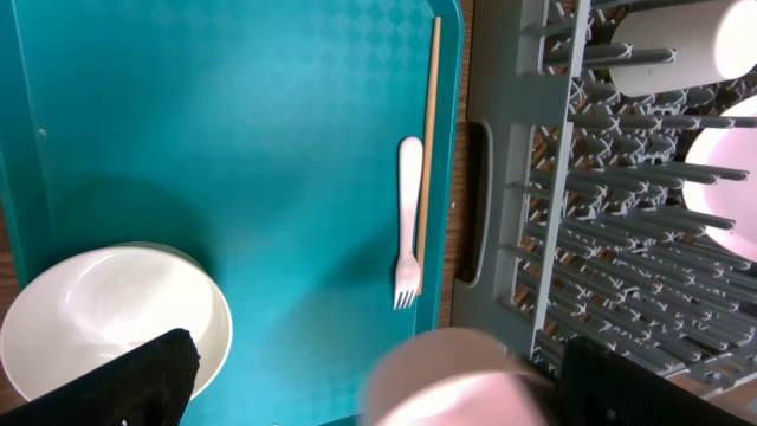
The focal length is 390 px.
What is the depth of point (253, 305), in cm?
30.8
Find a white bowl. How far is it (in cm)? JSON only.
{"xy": [122, 294], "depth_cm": 26.4}
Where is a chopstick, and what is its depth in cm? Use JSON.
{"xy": [438, 19], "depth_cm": 30.4}
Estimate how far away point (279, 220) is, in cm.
29.9
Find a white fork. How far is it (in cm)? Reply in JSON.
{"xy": [411, 147], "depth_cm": 31.9}
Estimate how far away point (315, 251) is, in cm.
31.6
